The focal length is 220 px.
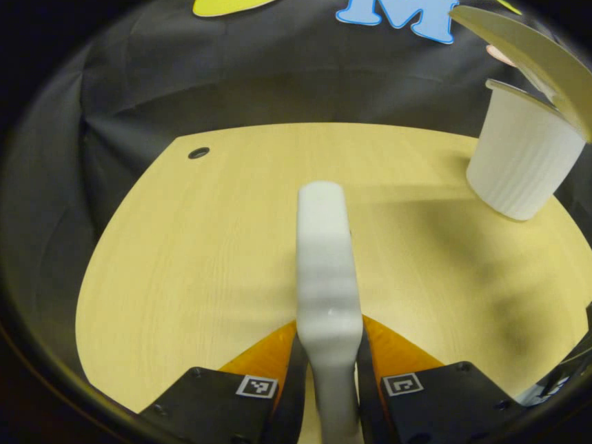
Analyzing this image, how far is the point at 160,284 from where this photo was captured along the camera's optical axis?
0.243 meters

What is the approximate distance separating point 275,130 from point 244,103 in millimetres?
130

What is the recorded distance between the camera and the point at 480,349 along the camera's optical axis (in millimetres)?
139

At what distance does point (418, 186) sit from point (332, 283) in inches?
12.51

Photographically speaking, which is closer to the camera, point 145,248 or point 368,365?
point 368,365

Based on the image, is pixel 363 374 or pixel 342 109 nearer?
pixel 363 374

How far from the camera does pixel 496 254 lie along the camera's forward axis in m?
0.222

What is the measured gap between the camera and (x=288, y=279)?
24.0 cm

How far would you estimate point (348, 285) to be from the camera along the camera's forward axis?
11.1cm

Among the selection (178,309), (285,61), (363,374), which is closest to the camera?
(363,374)

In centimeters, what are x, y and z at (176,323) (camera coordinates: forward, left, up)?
(20.5, 14.5, -13.2)

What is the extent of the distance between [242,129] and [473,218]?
598 millimetres

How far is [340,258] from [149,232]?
33.2 centimetres

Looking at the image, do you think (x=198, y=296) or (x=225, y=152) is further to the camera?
(x=225, y=152)

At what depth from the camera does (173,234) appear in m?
0.304

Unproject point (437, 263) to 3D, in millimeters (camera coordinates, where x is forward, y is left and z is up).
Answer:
(232, -177, -60)

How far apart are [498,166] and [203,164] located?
0.577 meters

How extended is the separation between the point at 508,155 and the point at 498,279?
22.6cm

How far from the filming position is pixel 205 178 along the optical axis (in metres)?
0.399

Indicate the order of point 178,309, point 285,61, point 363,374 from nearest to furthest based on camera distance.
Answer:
point 363,374 → point 178,309 → point 285,61

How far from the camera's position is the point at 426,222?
28.1 cm

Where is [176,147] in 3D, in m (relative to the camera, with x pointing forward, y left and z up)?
(0.534, 0.349, 0.235)

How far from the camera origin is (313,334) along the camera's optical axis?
3.87 inches
